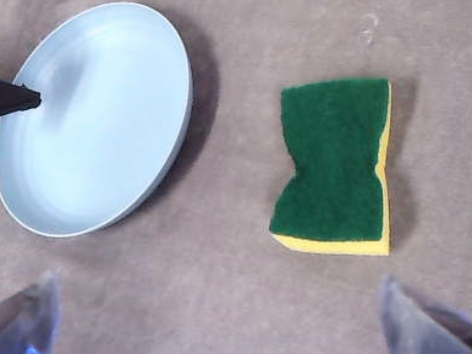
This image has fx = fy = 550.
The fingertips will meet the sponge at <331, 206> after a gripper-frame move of 6.3 cm to the right, 5.1 cm down and 17.0 cm forward.
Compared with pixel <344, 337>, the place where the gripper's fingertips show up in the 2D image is higher.
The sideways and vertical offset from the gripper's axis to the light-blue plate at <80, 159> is 11.7 cm to the left and 7.4 cm down.
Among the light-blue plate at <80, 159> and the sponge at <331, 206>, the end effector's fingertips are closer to the sponge.
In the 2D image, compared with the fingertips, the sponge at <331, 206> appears higher.
